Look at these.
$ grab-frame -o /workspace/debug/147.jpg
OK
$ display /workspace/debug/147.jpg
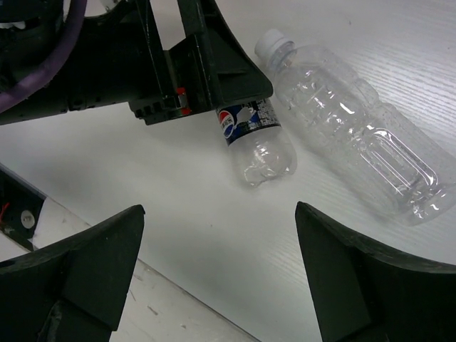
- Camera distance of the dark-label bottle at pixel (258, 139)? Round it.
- 10 in
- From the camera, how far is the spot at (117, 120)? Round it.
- 15 in
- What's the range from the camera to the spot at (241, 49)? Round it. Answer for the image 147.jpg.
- 8 in
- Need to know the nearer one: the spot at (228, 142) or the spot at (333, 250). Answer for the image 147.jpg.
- the spot at (333, 250)
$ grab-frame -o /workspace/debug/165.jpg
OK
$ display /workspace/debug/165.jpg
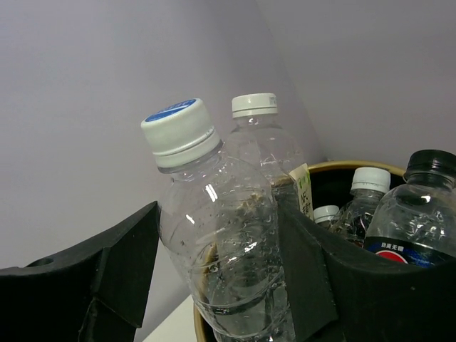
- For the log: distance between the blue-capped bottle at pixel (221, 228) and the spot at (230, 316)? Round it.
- 2 in
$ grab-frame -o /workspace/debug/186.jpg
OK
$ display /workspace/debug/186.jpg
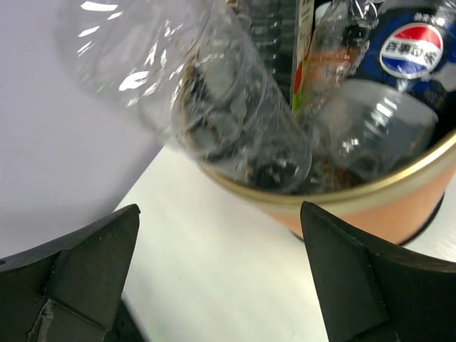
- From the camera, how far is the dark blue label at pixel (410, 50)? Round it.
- 6 in
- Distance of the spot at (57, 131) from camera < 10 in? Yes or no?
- no
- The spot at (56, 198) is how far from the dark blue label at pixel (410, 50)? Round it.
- 24 in
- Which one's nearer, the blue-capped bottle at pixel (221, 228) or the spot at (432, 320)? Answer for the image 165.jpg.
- the spot at (432, 320)
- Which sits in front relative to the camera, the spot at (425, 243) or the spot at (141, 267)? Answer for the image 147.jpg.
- the spot at (425, 243)
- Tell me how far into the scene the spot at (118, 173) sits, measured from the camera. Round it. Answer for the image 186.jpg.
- 24 in
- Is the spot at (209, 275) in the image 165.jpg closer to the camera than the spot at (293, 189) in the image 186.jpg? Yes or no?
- yes
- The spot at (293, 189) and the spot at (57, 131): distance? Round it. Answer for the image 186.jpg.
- 18 in
